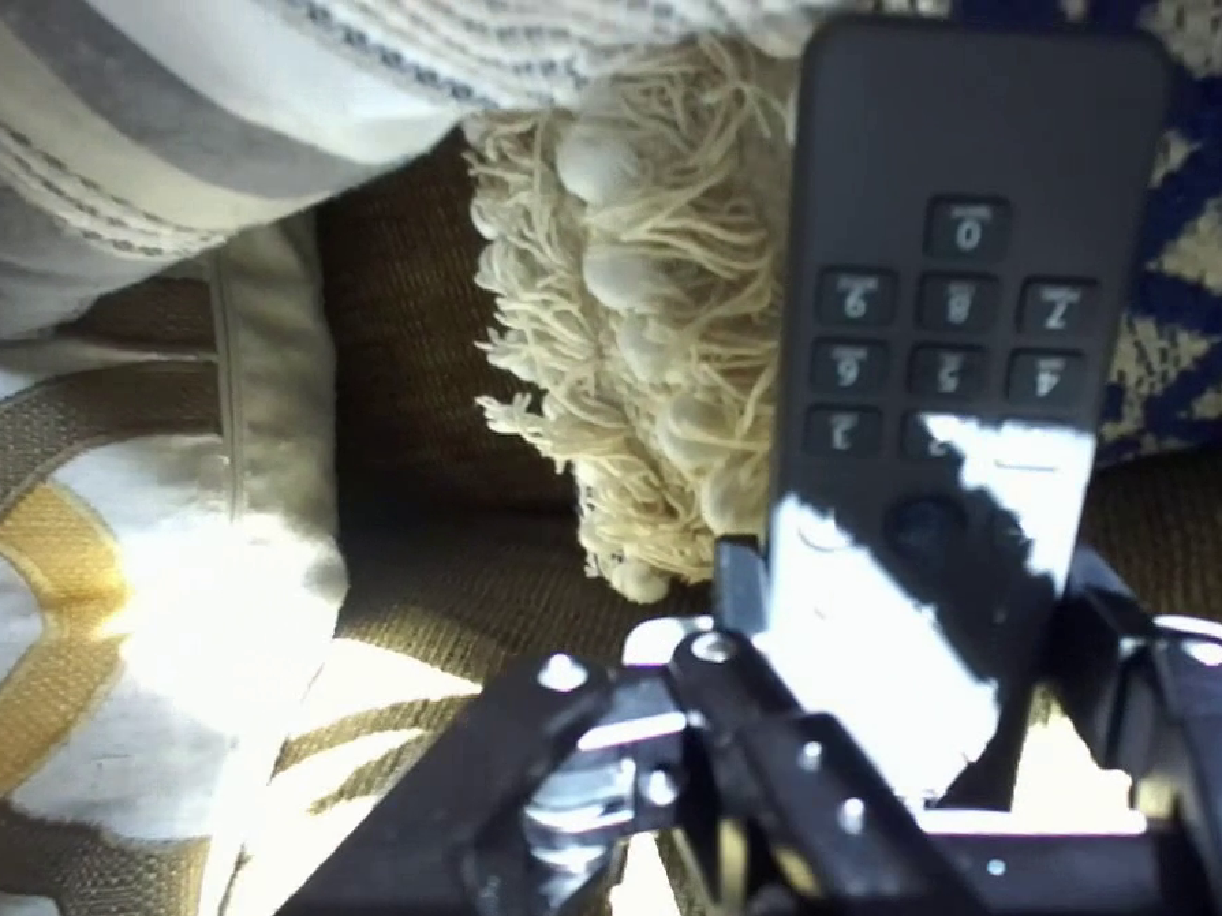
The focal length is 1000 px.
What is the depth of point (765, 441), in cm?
22.6
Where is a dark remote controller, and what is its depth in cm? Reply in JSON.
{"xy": [979, 134], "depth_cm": 12.5}
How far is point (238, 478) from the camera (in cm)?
26.9
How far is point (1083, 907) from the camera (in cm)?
8.7
